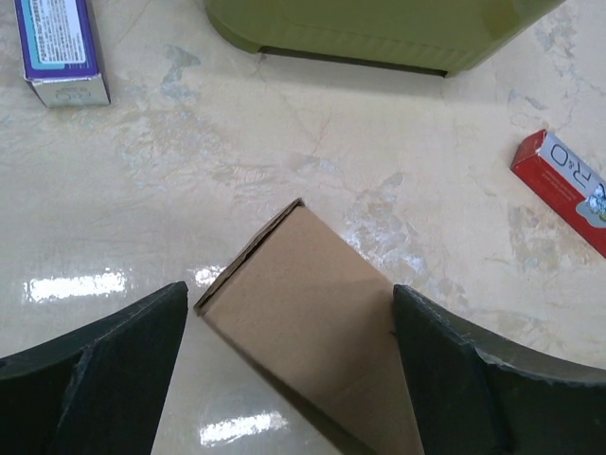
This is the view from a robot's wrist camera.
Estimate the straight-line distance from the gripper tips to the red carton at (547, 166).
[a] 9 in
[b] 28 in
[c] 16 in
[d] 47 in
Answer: [c] 16 in
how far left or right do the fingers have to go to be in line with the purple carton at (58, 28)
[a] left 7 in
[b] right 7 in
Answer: [a] left 7 in
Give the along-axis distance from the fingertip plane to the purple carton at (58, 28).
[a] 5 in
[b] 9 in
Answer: [b] 9 in
